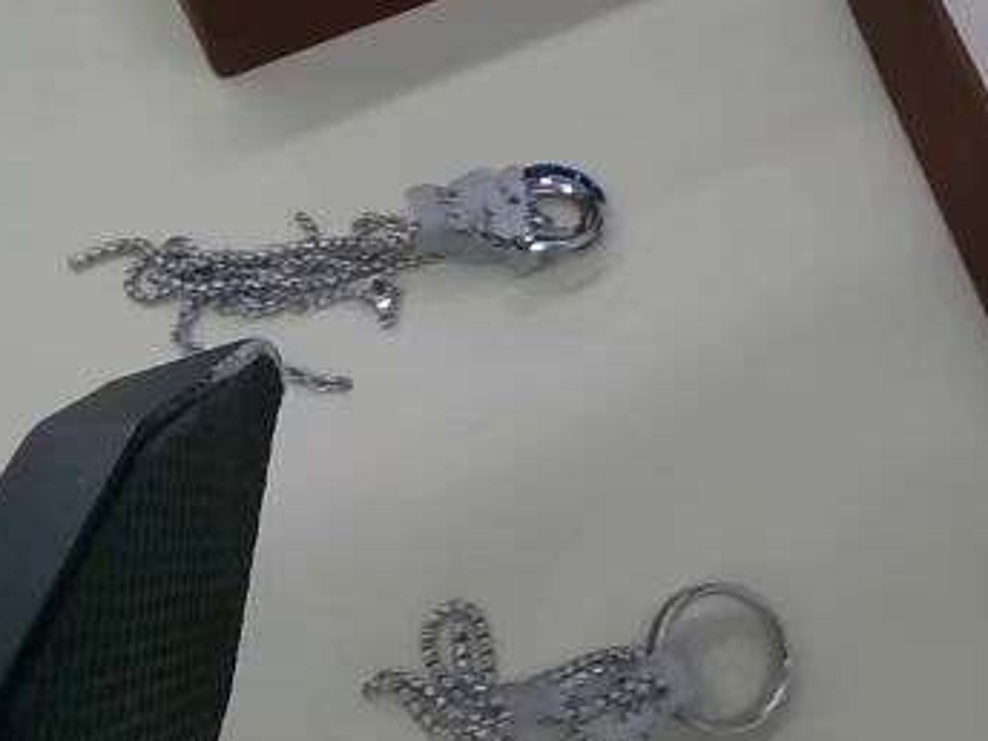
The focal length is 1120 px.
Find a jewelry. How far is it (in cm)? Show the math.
Pixel: (489, 213)
Edges: (142, 304), (604, 215)
Apparent size = √((604 - 142)² + (304 - 215)²) = 470 px
True size ≈ 8.5 cm
Distance = focal length × true size / apparent size = 1120 × 8.5 / 470 = 20.3 cm
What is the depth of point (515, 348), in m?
0.198
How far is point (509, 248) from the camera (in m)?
0.202
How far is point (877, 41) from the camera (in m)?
0.230
